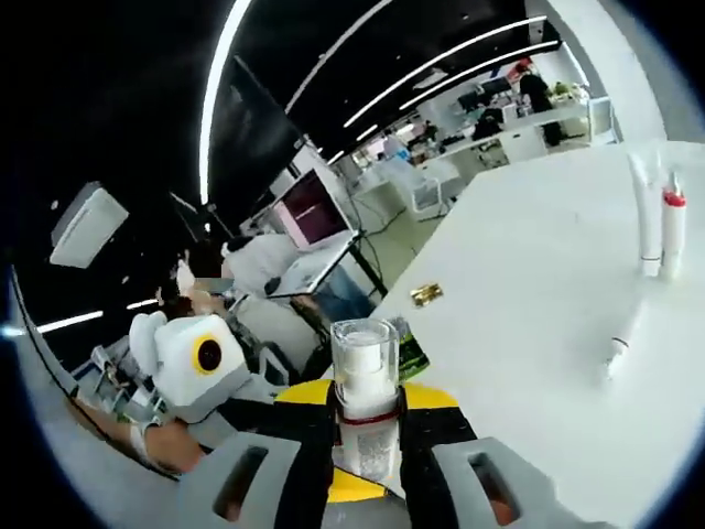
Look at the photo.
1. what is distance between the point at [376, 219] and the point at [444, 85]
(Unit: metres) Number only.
3.65
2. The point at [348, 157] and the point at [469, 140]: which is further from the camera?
point at [348, 157]
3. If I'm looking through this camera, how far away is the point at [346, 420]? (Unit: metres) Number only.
0.09
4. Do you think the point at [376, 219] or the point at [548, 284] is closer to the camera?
point at [548, 284]
